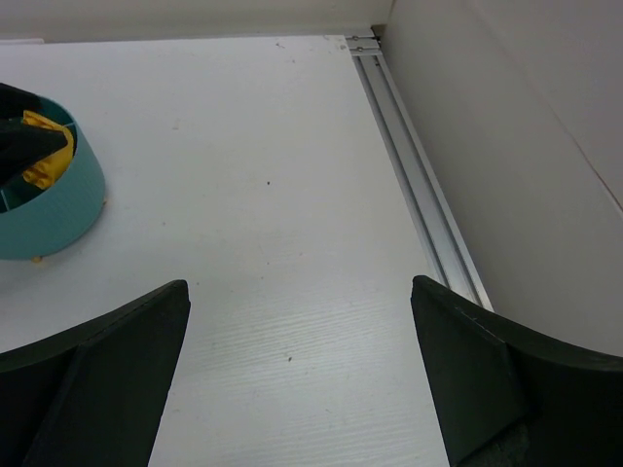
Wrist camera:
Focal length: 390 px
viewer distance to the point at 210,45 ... 0.57 meters
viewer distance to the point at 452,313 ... 0.10 meters
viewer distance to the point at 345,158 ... 0.49 meters
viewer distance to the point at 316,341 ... 0.38 meters
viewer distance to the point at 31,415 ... 0.07 meters
